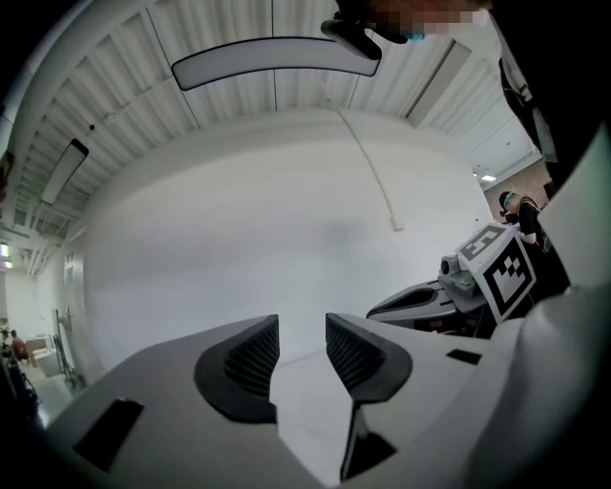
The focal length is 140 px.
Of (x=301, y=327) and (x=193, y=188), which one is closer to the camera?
(x=301, y=327)

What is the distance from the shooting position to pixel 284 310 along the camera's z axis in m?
0.677

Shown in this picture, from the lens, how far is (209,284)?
68.0 centimetres

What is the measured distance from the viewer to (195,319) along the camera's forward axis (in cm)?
63.3

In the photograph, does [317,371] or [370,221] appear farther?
[370,221]

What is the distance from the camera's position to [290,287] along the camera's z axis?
27.69 inches

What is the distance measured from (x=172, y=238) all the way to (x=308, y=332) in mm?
975

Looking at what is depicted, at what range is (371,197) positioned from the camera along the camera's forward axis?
2.768 feet

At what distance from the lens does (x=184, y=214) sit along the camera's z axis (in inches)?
29.42

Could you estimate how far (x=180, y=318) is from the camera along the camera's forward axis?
0.625m

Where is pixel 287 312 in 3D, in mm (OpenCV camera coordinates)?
(-80, 341, 675)

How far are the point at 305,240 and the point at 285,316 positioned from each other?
1.326 feet

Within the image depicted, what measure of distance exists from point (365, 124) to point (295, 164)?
83.0cm

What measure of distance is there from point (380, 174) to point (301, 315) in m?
1.041

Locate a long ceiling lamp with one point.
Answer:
(271, 57)

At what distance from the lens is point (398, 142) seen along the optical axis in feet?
3.251

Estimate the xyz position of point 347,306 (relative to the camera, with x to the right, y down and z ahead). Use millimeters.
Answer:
(230, 321, 699)
